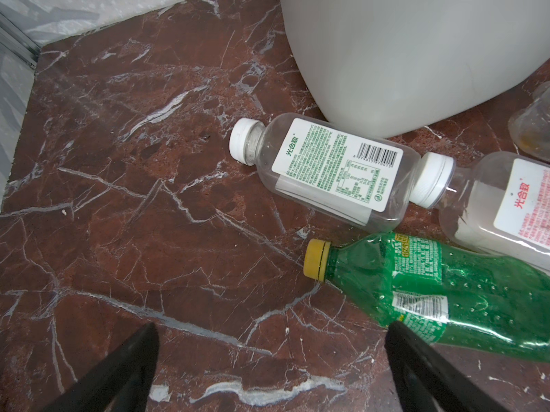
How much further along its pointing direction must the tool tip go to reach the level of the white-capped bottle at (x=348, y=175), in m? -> roughly 0.111 m
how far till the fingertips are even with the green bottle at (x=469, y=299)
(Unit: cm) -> roughly 4.0 cm
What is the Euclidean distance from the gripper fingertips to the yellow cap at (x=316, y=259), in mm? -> roughly 92 mm
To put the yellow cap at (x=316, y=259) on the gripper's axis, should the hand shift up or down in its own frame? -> down
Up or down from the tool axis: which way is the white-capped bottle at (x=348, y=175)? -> up
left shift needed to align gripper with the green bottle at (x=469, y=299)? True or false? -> false
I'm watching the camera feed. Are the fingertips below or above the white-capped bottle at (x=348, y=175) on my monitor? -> below
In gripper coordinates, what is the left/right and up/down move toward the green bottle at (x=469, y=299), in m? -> right by 0.123 m and down by 0.025 m
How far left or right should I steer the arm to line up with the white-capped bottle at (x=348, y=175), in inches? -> right by 2.4 in
